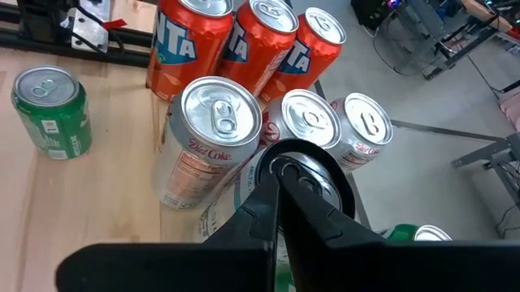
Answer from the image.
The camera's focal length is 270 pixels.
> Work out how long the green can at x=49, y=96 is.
119 mm
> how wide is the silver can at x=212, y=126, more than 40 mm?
yes
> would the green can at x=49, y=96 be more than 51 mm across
yes
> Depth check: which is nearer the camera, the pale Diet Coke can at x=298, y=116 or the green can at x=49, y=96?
the pale Diet Coke can
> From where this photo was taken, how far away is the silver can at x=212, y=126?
160 mm
